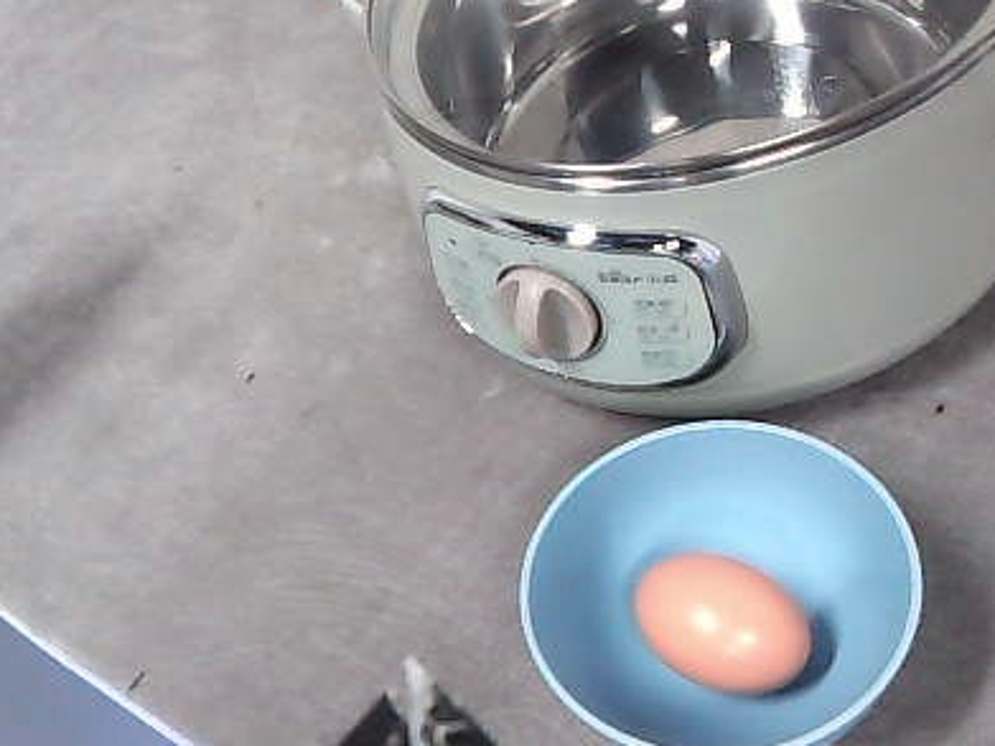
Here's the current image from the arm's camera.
Check whether the width of the brown egg is under 3 centimetres.
Answer: no
How far back from the lens is the plate?
Answer: It's about 40.1 centimetres away.
Work out how far the brown egg is from the camera's viewpoint.
Answer: It's about 36.6 centimetres away.
I need the actual distance from the brown egg at [726, 619] to the plate at [601, 530], not the on-screen one.
Answer: Straight line: 5.6 centimetres.
